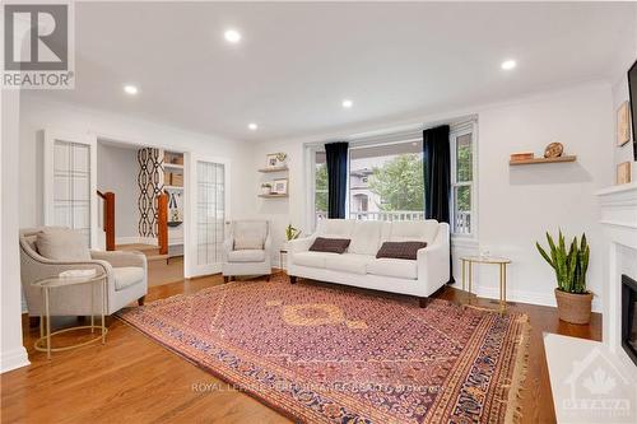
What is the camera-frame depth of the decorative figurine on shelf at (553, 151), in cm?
332.3
